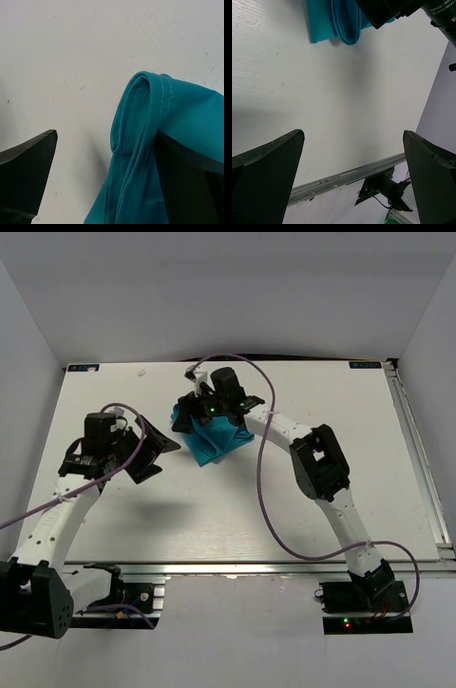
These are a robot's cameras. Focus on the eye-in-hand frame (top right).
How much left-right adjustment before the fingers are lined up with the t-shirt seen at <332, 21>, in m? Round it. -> left: 0.04 m
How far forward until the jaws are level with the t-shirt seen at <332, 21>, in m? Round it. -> 0.19 m
